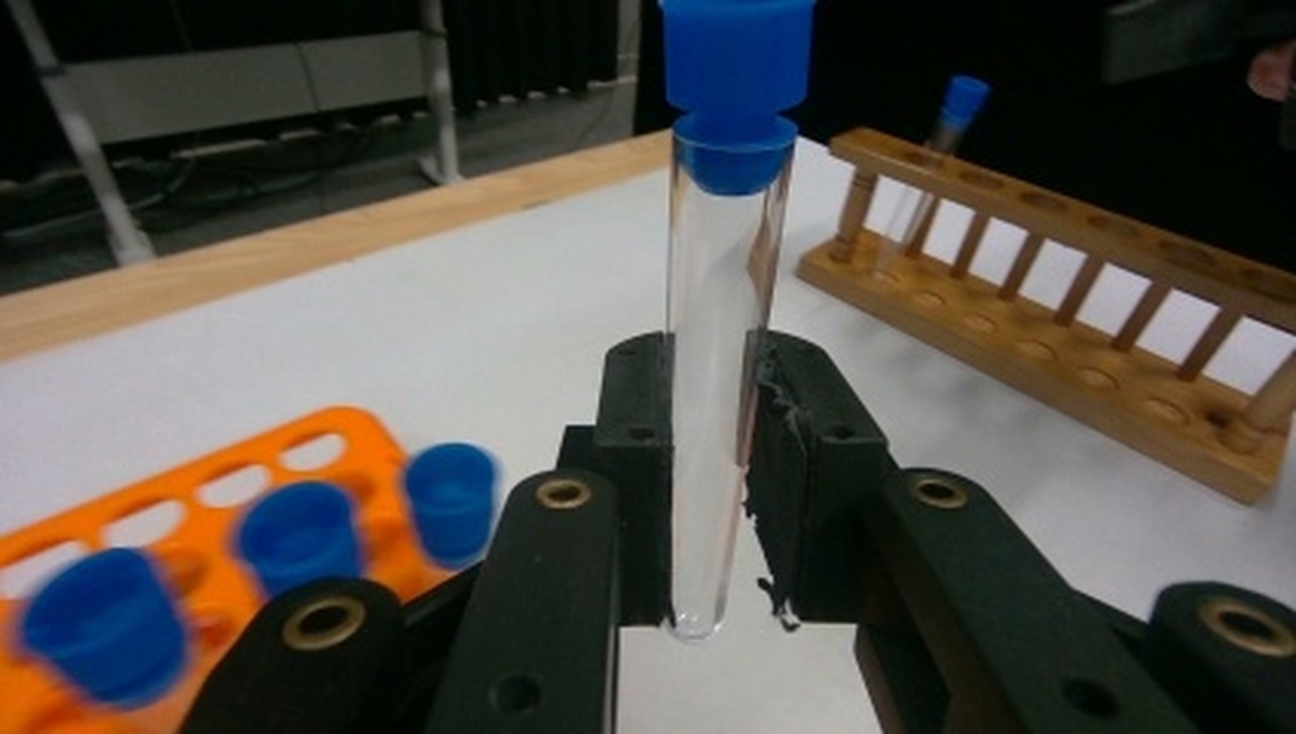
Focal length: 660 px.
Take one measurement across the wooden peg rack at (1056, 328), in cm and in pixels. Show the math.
Physical span ≈ 9.2 cm
Edges: (1025, 394), (1091, 206)
Span in pixels = √((1091 - 1025)² + (394 - 206)²) = 199 px
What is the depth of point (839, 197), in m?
0.495
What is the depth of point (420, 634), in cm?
6.8
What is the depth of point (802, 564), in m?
0.080
